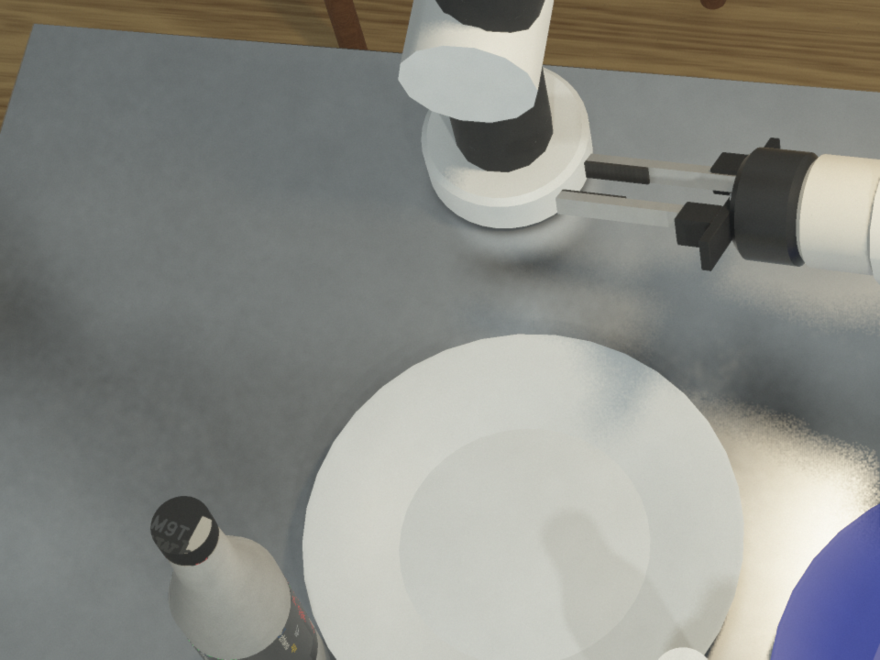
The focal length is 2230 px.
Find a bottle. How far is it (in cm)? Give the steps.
Position in the image: (229, 590)
Edges: (176, 622), (276, 563)
Apparent size = √((276 − 176)² + (622 − 563)²) = 116 px
Real size ≈ 5.9 cm
Distance = focal length × real size ÷ apparent size = 2230 × 5.9 ÷ 116 = 113.4 cm
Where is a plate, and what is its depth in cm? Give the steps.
Position in the image: (523, 511)
Edges: (310, 497), (739, 497)
Apparent size = 739 − 310 = 429 px
Real size ≈ 24.7 cm
Distance = focal length × real size ÷ apparent size = 2230 × 24.7 ÷ 429 = 128.4 cm
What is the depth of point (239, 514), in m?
1.32
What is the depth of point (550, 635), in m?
1.26
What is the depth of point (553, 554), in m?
1.28
